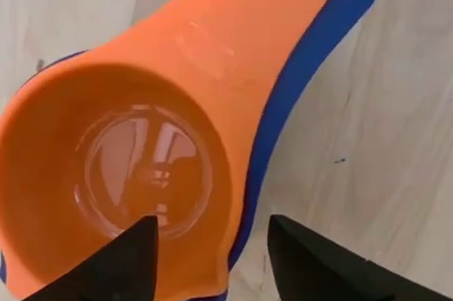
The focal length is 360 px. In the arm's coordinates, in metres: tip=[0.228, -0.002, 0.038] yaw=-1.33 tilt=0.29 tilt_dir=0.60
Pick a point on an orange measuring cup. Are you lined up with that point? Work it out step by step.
Orange measuring cup: at (115, 161)
Spot straight below the gripper: (216, 237)
Gap right in the image ≈ -0.037 m
Gap up in the image ≈ 0.022 m
Image right, in the arm's axes = (cos(yaw), sin(yaw)) = (cos(-1.33), sin(-1.33)) = (0.238, -0.971)
Image up, in the arm's axes = (-sin(yaw), cos(yaw)) = (0.971, 0.238)
Move = gap right * image right + gap up * image up = -0.037 * (0.238, -0.971) + 0.022 * (0.971, 0.238) = (0.013, 0.041) m
Goal = tip + move = (0.228, -0.002) + (0.013, 0.041) = (0.241, 0.039) m
Length of the move = sqrt(0.013^2 + 0.041^2) = 0.043 m
Lined up (within 0.02 m)? 0.043 >= 0.02, so no
